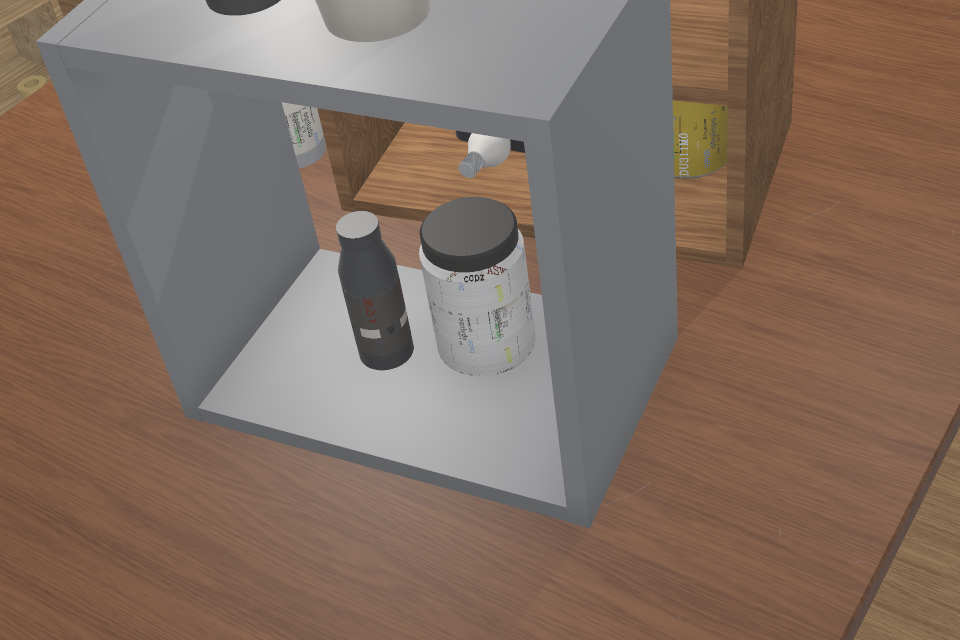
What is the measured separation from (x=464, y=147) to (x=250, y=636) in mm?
512

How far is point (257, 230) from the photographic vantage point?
1.013m

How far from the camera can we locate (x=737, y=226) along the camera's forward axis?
40.27 inches

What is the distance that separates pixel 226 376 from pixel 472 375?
19.2cm

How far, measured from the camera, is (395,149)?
3.942 feet

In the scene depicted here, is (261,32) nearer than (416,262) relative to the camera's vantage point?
Yes

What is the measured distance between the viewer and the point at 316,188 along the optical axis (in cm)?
119.5

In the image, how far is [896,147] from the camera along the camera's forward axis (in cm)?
113.9

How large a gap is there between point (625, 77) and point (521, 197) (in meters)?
0.376

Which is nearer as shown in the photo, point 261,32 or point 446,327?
point 261,32

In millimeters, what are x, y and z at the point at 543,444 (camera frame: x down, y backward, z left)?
(87, -920, -44)

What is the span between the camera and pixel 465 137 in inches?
47.01

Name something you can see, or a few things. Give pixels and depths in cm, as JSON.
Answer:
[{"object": "bottle", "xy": [373, 293], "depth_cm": 94.0}, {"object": "bulb", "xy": [484, 153], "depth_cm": 113.8}]

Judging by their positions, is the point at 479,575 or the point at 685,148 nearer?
the point at 479,575

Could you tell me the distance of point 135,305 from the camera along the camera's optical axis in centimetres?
110.6

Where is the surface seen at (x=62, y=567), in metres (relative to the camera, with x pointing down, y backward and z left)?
(0.171, -0.911, 0.288)

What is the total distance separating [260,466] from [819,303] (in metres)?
0.438

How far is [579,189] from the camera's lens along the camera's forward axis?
28.43 inches
